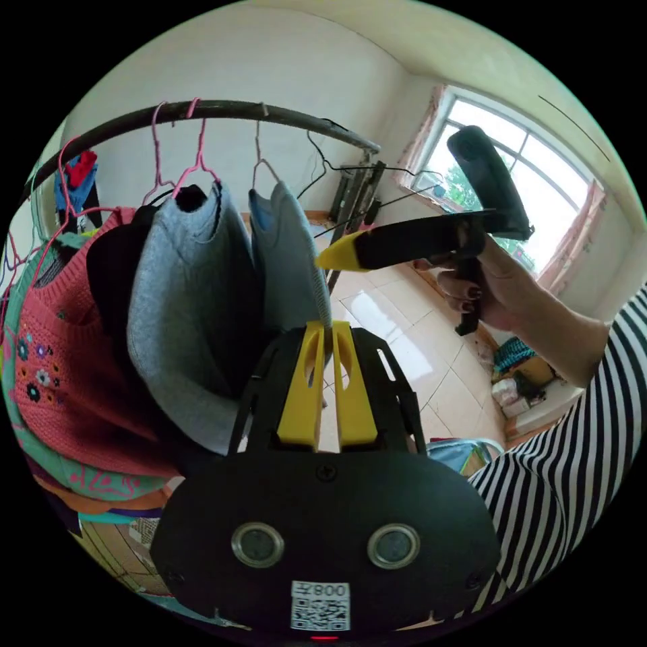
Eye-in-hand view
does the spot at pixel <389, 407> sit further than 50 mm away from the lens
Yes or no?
yes
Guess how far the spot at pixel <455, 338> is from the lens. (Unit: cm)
205.2 cm or so.
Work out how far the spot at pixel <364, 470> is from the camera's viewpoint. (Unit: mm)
Close to 47 mm.
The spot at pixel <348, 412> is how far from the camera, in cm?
I'd say 7.0 cm.
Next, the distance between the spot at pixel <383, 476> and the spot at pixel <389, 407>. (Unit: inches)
Somewhere around 1.2 in.
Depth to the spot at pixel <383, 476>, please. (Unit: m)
Around 0.044 m.
